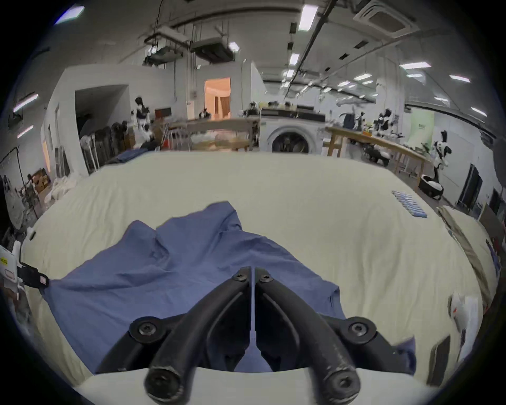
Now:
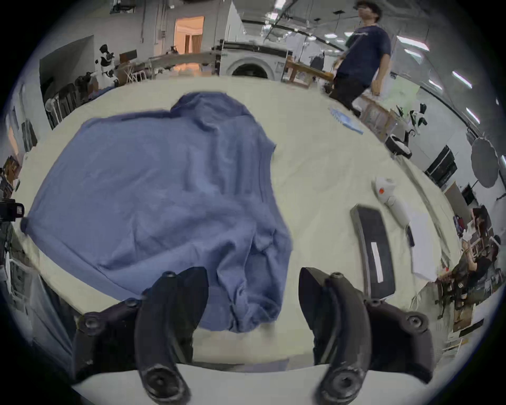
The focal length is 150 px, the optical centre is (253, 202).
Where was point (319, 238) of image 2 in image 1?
out of view
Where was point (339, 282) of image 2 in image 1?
on the gripper
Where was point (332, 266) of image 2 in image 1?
out of view
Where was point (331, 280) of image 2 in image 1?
on the gripper
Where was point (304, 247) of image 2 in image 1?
out of view
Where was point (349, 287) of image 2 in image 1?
on the gripper
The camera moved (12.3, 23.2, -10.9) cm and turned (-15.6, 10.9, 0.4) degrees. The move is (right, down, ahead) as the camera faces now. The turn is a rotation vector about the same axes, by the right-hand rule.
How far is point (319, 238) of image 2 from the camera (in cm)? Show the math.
In image 1: out of view, so can't triangulate
Depth ≈ 23.0 cm
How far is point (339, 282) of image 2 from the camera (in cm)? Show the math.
In image 1: it moves with the camera, so can't triangulate
Depth ≈ 7.1 cm
